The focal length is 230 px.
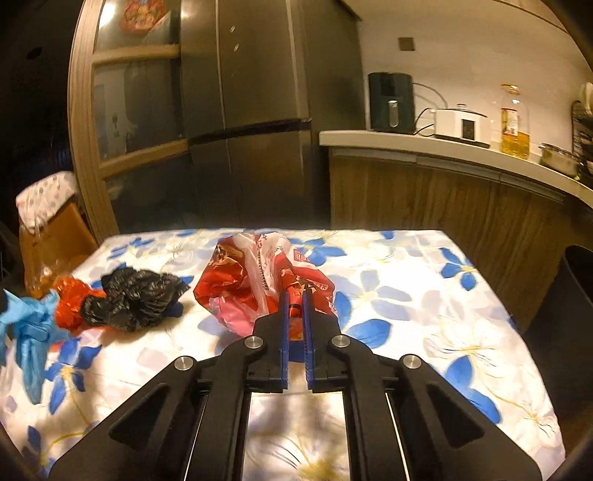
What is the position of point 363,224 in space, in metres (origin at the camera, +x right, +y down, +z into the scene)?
(0.259, -0.065, 0.842)

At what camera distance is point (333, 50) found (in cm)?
70.6

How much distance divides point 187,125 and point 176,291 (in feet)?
3.621

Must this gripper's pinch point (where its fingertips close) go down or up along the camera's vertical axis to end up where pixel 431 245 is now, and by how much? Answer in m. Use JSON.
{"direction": "up", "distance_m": 0.031}

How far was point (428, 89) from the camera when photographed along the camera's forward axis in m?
0.839

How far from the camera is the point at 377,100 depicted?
835 millimetres

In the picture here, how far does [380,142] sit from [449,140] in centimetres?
36.3

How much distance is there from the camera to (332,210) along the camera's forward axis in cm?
89.8

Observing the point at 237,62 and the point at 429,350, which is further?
the point at 237,62

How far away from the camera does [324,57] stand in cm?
67.3

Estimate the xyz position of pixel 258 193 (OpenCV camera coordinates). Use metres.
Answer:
(-0.146, -0.193, 0.896)

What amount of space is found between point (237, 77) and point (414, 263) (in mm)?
861

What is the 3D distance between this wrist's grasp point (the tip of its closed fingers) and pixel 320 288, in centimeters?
2.1

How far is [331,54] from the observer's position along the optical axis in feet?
2.298

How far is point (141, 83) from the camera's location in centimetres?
76.7

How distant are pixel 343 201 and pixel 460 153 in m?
0.470

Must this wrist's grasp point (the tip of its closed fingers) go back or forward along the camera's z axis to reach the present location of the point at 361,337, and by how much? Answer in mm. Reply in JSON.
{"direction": "forward", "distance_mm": 55}

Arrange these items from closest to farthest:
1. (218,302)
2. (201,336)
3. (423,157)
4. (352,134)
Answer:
(218,302), (201,336), (423,157), (352,134)

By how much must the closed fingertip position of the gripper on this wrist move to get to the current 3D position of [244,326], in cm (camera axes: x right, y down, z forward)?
(-3.5, 2.0, 1.4)

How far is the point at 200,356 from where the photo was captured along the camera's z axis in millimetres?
171

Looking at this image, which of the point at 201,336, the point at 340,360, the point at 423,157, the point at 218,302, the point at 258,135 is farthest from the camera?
the point at 258,135

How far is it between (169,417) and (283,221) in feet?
2.820

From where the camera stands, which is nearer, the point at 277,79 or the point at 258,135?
the point at 277,79

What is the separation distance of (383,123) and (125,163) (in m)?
1.210

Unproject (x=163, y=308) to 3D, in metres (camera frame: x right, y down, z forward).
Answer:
(-0.126, 0.063, 0.186)

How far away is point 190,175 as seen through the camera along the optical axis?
3.881ft

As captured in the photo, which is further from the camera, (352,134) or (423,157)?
(352,134)
